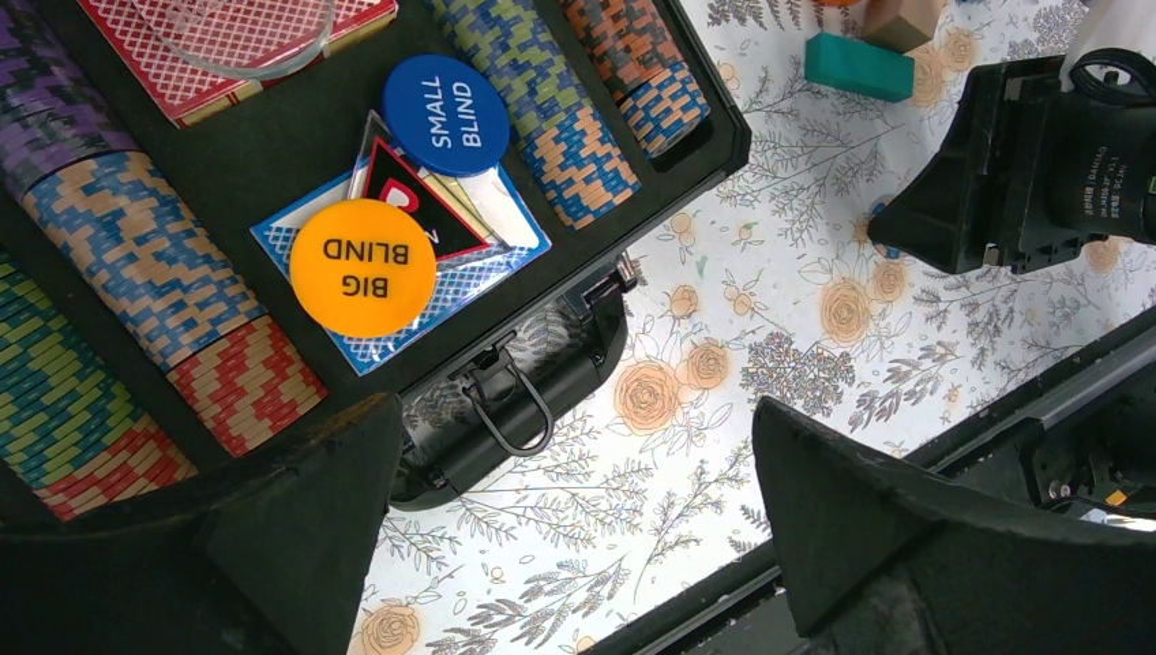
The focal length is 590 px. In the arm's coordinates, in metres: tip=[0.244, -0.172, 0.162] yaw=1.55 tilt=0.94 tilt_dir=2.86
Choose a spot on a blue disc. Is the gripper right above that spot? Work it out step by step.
Blue disc: pixel (447, 122)
Where the gripper would land: (490, 383)
Offset right in the picture ≈ -0.022 m
Offset up in the picture ≈ 0.099 m
Picture right, in the arm's axes = (cos(yaw), sin(yaw)) = (cos(1.55), sin(1.55)) = (0.021, 1.000)
Picture up, in the arm's axes = (-sin(yaw), cos(yaw)) = (-1.000, 0.021)
Move = offset right × picture right + offset up × picture up = -0.022 × (0.021, 1.000) + 0.099 × (-1.000, 0.021) = (-0.099, -0.020) m
Target = tip + move = (0.244, -0.172) + (-0.099, -0.020) = (0.145, -0.192) m
Length of the move = √((-0.099)² + (-0.020)²) = 0.101 m
Lined up (within 0.02 m)? 0.101 ≥ 0.02, so no
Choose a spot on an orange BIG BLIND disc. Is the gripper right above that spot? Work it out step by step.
Orange BIG BLIND disc: pixel (363, 265)
Where the gripper would land: (490, 383)
Offset right in the picture ≈ -0.051 m
Offset up in the picture ≈ 0.043 m
Picture right, in the arm's axes = (cos(yaw), sin(yaw)) = (cos(1.55), sin(1.55)) = (0.021, 1.000)
Picture up, in the arm's axes = (-sin(yaw), cos(yaw)) = (-1.000, 0.021)
Move = offset right × picture right + offset up × picture up = -0.051 × (0.021, 1.000) + 0.043 × (-1.000, 0.021) = (-0.044, -0.050) m
Target = tip + move = (0.244, -0.172) + (-0.044, -0.050) = (0.200, -0.222) m
Length of the move = √((-0.044)² + (-0.050)²) = 0.067 m
Lined up (within 0.02 m)? 0.067 ≥ 0.02, so no
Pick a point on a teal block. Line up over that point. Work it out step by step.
Teal block: pixel (852, 67)
Where the gripper would land: (490, 383)
Offset right in the picture ≈ 0.226 m
Offset up in the picture ≈ 0.187 m
Picture right, in the arm's axes = (cos(yaw), sin(yaw)) = (cos(1.55), sin(1.55)) = (0.021, 1.000)
Picture up, in the arm's axes = (-sin(yaw), cos(yaw)) = (-1.000, 0.021)
Move = offset right × picture right + offset up × picture up = 0.226 × (0.021, 1.000) + 0.187 × (-1.000, 0.021) = (-0.182, 0.230) m
Target = tip + move = (0.244, -0.172) + (-0.182, 0.230) = (0.062, 0.058) m
Length of the move = √((-0.182)² + 0.230²) = 0.293 m
Already lined up (within 0.02 m)? 0.293 ≥ 0.02, so no
